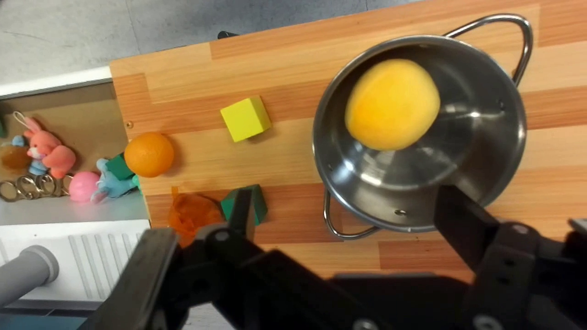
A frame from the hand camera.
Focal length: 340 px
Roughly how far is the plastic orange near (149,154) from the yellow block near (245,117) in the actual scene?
~9.5 cm
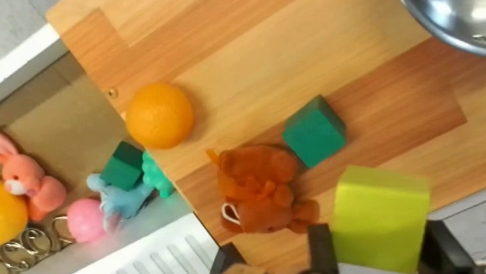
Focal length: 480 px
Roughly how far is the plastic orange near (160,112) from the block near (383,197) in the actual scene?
~18.6 cm
